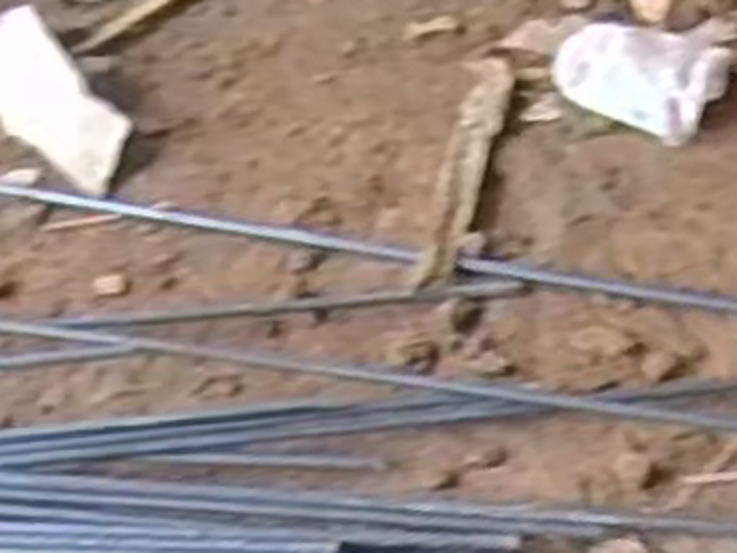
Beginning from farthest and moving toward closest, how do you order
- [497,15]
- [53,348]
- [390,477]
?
[497,15] > [53,348] > [390,477]

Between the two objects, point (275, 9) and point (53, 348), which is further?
point (275, 9)

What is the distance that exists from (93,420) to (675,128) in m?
0.364

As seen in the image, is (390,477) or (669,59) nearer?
(390,477)

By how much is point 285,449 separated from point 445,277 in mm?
132

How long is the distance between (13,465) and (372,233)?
0.761ft

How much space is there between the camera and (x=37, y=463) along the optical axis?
0.703 meters

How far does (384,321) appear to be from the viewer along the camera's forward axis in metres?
0.741

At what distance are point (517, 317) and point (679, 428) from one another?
0.109 metres

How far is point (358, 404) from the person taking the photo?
70.8 centimetres

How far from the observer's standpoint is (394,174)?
2.692 feet

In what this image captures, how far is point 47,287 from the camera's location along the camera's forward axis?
0.796 meters

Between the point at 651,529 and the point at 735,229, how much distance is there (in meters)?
0.198

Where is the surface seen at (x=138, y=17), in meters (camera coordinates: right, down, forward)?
(-0.157, -0.177, 0.961)

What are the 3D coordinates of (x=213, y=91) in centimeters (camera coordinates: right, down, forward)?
(-9.9, -11.8, 89.2)

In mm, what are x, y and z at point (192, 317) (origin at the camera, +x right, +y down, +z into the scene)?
(-97, 23, 770)

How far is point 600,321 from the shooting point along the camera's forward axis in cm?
72.2

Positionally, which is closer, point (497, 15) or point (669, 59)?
point (669, 59)

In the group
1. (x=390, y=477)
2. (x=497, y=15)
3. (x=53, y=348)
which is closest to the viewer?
(x=390, y=477)

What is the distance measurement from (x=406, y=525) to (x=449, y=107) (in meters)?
0.303

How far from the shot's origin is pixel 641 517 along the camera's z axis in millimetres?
637

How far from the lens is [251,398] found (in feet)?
2.377

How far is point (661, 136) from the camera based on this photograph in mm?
794
